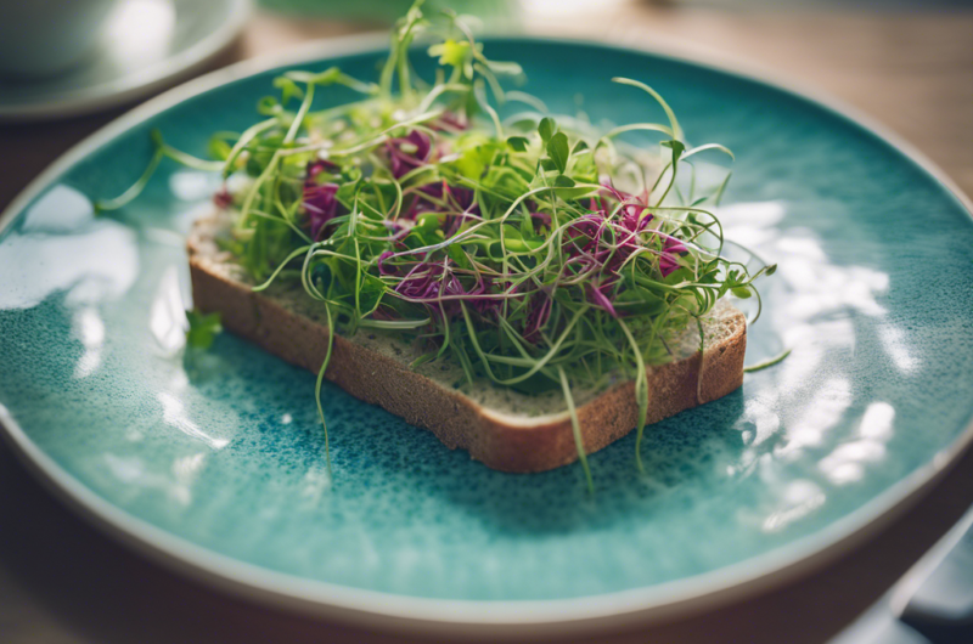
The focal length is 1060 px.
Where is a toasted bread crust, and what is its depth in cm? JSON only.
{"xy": [445, 401], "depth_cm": 24.9}
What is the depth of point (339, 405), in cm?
26.6
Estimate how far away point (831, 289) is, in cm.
27.2
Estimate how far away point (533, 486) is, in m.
0.23
